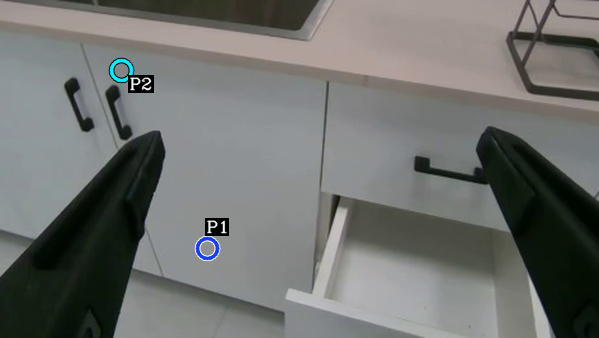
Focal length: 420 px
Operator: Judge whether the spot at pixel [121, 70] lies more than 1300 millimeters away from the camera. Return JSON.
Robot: {"value": false}
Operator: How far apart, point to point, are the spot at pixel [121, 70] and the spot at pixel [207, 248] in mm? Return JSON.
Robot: {"value_mm": 410}
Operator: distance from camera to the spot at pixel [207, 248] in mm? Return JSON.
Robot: {"value_mm": 879}
